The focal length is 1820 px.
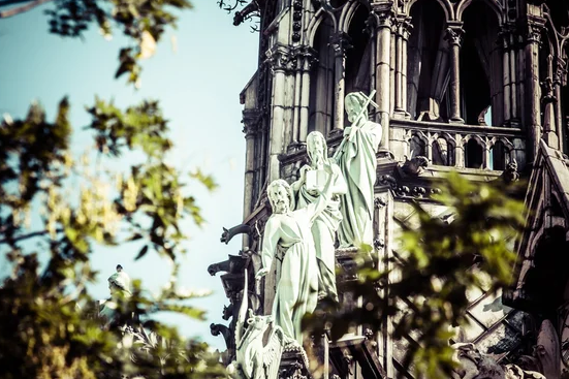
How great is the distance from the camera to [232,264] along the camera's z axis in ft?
118

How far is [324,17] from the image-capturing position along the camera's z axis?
37.1m

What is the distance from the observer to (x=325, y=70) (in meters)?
37.1

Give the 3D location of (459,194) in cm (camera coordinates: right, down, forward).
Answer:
(126, 4, 1319)

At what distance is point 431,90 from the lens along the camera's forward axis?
38227 mm

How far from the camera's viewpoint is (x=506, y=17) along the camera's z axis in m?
36.6

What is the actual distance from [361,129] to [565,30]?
7200 millimetres

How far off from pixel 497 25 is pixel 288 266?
9.73 metres

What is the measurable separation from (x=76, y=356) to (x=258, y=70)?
87.8 ft

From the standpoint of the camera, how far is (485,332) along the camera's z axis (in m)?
32.0

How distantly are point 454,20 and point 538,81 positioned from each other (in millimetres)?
2063

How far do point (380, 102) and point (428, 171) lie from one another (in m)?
2.01

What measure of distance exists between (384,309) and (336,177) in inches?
703

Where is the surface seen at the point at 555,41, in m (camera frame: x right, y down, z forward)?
(5.54, -3.02, 37.30)

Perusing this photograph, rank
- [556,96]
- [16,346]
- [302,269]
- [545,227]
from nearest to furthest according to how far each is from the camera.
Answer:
[16,346]
[545,227]
[302,269]
[556,96]

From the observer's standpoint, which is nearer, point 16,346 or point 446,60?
point 16,346

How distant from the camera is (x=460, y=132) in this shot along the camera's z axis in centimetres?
3482

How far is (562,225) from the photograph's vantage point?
2466 centimetres

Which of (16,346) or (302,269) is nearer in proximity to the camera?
(16,346)

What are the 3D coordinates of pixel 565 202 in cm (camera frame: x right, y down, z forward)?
(386, 18, 2506)

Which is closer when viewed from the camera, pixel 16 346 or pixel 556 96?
pixel 16 346

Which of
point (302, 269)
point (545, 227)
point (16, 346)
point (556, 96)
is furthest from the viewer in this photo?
point (556, 96)

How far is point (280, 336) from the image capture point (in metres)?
28.2
